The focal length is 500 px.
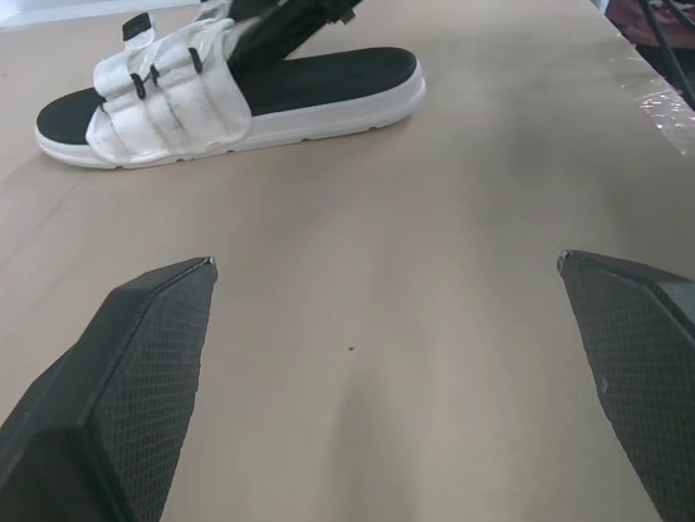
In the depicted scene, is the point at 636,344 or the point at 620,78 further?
the point at 620,78

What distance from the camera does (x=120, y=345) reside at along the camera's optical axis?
64 millimetres

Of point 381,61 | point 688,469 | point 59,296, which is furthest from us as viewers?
point 381,61

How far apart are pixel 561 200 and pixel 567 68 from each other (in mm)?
157

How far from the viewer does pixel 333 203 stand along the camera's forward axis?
263 mm

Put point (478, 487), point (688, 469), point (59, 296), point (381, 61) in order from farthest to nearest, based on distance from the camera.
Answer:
point (381, 61) → point (59, 296) → point (478, 487) → point (688, 469)

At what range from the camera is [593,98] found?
305mm

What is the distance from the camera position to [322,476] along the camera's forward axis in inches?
6.25

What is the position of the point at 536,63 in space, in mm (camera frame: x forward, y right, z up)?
(354, 136, 142)

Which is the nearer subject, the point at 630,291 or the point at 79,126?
the point at 630,291

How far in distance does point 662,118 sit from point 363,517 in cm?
26.8

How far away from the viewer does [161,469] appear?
73mm

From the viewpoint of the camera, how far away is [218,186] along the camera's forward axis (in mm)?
289

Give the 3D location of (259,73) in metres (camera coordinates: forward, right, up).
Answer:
(0.308, -0.054, 0.117)

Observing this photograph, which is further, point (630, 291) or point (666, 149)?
point (666, 149)

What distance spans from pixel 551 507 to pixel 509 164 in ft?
0.576

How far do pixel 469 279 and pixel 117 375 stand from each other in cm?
16.8

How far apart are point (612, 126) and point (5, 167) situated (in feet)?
1.302

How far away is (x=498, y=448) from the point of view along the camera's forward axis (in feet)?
0.519

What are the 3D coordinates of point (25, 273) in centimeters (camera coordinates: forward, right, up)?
(25.7, -16.6, -0.6)

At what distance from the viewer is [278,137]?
0.302 meters

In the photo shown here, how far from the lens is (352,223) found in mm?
248

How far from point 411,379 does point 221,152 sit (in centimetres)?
19.9
